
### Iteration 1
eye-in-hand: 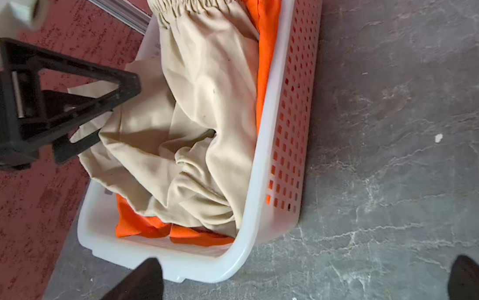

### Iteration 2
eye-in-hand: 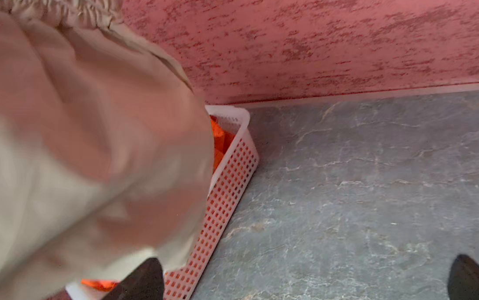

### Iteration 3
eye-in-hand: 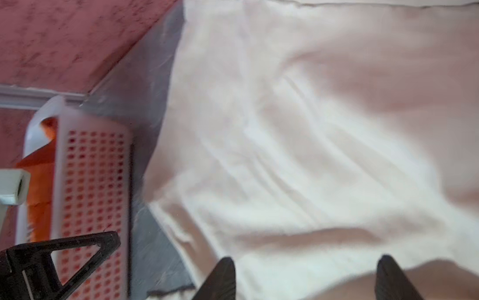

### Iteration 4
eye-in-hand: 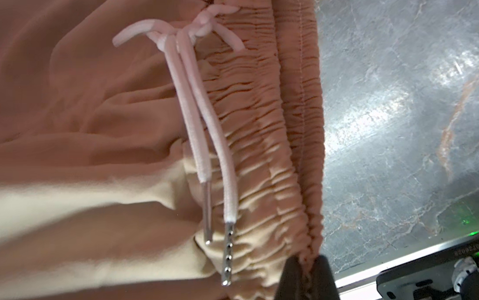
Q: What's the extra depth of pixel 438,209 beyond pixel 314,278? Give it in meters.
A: The range offset of pixel 438,209 beyond pixel 314,278 is 0.14 m.
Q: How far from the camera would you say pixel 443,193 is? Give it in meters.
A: Pixel 443,193 sits 0.22 m from the camera.
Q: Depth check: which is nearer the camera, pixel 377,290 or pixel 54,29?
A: Checking pixel 377,290 against pixel 54,29, the one with less depth is pixel 54,29.
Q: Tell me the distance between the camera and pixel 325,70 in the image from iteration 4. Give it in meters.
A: The z-distance from the camera to pixel 325,70 in the image from iteration 4 is 0.20 m.
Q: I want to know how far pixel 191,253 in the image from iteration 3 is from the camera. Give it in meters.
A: The z-distance from the camera to pixel 191,253 in the image from iteration 3 is 0.39 m.
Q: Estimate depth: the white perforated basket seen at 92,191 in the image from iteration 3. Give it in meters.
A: The distance between the lens and the white perforated basket seen at 92,191 in the image from iteration 3 is 0.49 m.
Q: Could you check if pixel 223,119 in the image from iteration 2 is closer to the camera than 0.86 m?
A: Yes
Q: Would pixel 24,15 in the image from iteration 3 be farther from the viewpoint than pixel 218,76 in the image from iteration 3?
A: Yes
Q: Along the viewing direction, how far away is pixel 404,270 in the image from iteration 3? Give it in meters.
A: From the look of it, pixel 404,270 in the image from iteration 3 is 0.18 m from the camera.
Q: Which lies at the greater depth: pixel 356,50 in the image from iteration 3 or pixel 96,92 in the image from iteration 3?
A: Of pixel 356,50 in the image from iteration 3 and pixel 96,92 in the image from iteration 3, the camera is farther from pixel 96,92 in the image from iteration 3.
